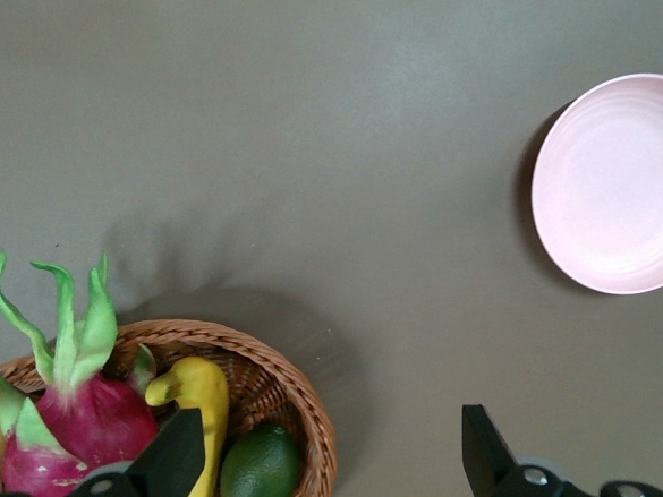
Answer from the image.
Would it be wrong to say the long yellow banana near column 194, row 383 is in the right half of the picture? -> yes
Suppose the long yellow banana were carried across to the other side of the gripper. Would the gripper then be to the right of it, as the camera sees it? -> no
